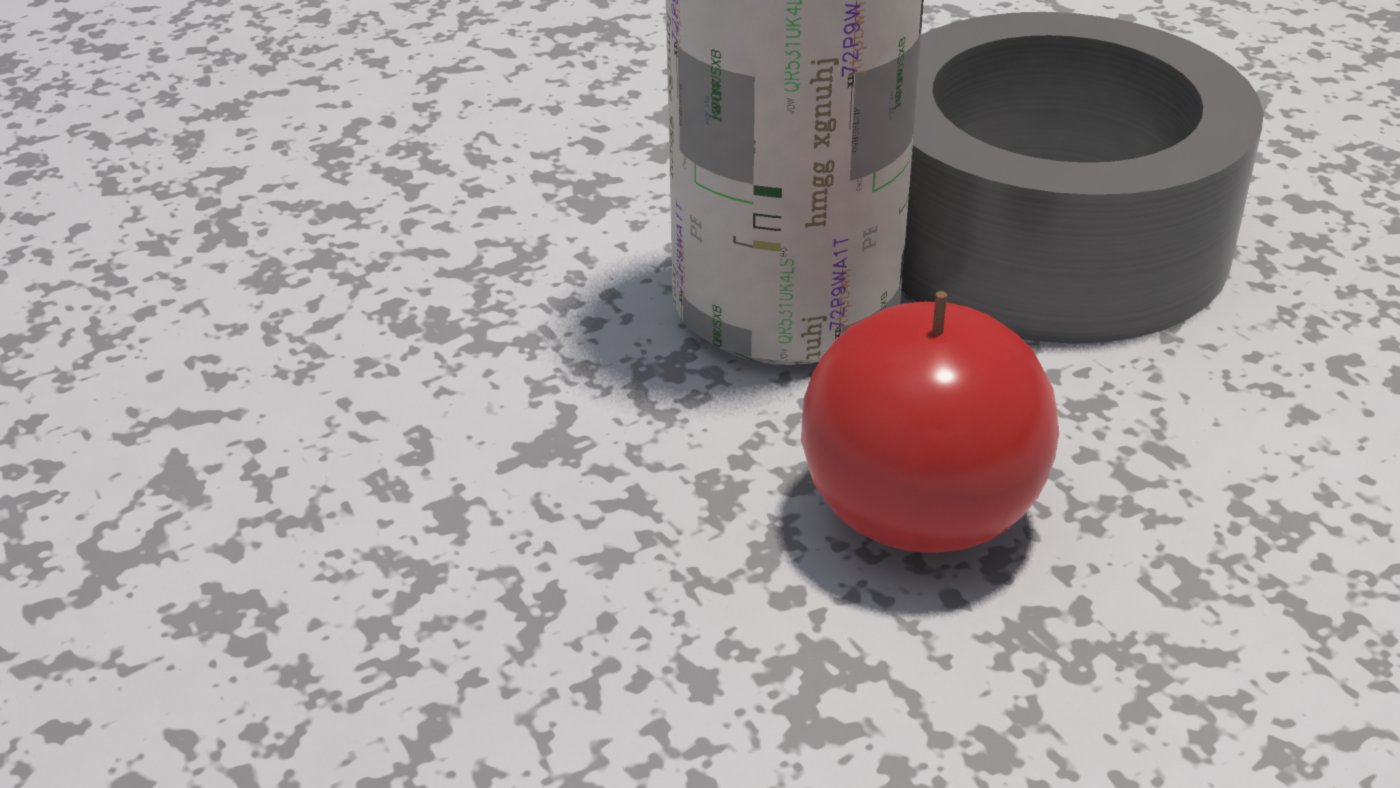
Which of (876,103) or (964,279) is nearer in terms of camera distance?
(876,103)

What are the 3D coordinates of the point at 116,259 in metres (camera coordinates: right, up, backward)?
(-0.175, 0.040, -0.502)

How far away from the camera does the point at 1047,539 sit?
0.402 m

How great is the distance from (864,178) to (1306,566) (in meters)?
0.141

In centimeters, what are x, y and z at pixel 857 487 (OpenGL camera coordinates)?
(3.5, -2.1, -37.3)

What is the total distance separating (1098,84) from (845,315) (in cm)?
13.1

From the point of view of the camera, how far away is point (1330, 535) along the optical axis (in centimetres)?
40.2

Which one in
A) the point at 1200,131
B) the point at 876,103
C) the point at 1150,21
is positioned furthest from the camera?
the point at 1150,21

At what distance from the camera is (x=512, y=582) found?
1.286ft

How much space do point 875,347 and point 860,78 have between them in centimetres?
7.0

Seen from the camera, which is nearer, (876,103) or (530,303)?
(876,103)

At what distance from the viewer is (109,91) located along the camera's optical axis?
586mm

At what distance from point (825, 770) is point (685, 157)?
0.163 meters

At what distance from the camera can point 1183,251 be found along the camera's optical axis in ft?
1.487

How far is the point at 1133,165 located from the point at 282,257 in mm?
248

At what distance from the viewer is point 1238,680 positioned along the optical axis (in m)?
0.366

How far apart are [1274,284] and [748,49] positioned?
18.6cm

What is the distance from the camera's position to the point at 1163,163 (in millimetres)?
446

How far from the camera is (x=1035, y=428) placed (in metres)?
0.371

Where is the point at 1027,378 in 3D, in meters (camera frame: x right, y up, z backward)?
(0.073, 0.003, -0.373)

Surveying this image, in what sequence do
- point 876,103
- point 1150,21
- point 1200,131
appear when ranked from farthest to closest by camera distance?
point 1150,21, point 1200,131, point 876,103

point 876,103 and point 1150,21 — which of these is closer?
point 876,103

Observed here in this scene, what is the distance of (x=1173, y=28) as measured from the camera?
2.023ft
